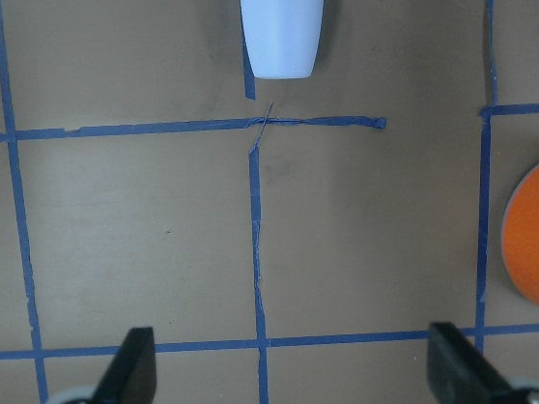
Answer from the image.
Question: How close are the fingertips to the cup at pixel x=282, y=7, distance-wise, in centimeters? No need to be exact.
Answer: My estimate: 30 cm.

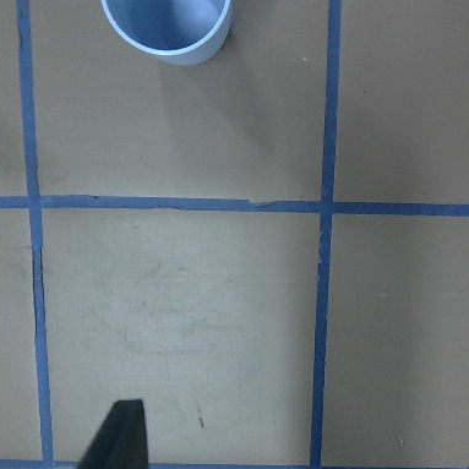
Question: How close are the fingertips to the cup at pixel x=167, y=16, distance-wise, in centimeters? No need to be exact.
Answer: My estimate: 38 cm.

